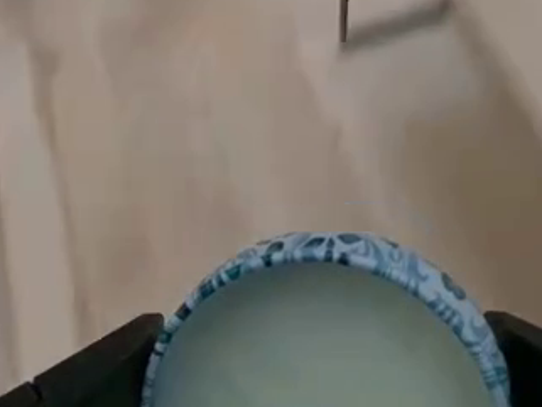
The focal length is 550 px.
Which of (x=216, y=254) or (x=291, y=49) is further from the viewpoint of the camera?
(x=291, y=49)

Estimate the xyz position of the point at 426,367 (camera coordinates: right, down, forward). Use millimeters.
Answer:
(24, 26, 83)

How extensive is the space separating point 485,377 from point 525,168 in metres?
0.30

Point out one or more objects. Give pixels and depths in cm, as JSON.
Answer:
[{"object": "round patterned candle tin", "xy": [323, 390], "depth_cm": 8.6}]

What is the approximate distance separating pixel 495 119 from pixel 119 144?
0.26 m

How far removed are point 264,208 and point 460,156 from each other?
13.3 cm

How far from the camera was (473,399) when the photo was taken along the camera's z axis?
81 mm

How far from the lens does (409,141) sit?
371 millimetres

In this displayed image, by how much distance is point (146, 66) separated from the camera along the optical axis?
0.43 meters

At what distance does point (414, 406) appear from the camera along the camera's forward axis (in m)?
0.08

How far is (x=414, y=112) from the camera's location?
15.00 inches

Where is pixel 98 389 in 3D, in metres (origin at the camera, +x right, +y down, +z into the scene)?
(-0.024, 0.025, 0.072)

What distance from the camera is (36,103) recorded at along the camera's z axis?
42.3 centimetres

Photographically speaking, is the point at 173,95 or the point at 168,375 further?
the point at 173,95

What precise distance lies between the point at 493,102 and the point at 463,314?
0.33m

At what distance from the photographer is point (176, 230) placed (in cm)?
35.8

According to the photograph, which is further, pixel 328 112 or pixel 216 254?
pixel 328 112

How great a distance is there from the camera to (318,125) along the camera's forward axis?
385 mm
